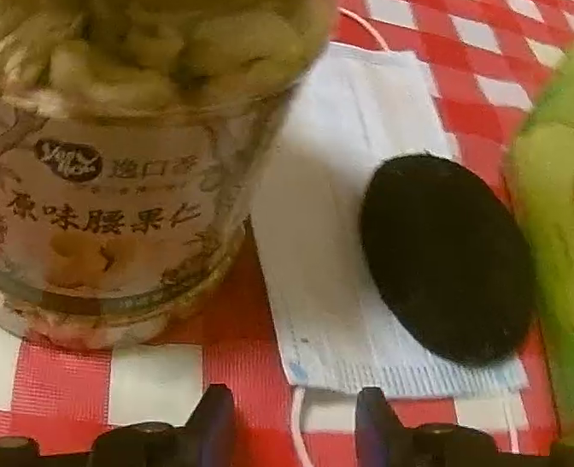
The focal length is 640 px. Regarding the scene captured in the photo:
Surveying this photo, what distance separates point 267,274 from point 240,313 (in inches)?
0.62

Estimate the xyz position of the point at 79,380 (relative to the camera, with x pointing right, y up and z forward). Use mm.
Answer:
(-58, -41, 169)

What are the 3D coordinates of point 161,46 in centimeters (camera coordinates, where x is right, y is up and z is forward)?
(-2.2, 3.2, 10.4)

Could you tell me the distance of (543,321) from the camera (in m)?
0.217

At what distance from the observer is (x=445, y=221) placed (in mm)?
225

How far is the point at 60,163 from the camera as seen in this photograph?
0.117m

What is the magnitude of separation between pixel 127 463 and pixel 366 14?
28.4 centimetres

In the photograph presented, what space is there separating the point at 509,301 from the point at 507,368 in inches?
0.94

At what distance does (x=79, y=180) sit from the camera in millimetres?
121

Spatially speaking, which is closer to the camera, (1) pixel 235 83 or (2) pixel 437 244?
(1) pixel 235 83

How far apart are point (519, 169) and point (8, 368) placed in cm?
20.4

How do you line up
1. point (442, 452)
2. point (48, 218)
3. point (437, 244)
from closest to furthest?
point (442, 452) → point (48, 218) → point (437, 244)

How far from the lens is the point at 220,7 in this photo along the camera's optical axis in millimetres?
101

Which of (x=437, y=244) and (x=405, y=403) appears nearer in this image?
(x=405, y=403)

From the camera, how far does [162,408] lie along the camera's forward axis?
17.2 cm

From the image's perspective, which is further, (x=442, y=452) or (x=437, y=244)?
(x=437, y=244)

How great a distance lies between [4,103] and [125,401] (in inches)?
3.73

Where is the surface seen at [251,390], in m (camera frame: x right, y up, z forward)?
(-0.010, -0.045, 0.181)

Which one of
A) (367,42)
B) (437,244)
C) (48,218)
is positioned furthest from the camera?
(367,42)

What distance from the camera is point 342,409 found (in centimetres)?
18.5

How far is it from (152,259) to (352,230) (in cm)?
9.5

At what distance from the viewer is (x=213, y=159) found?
129 mm

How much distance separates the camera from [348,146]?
0.252 metres
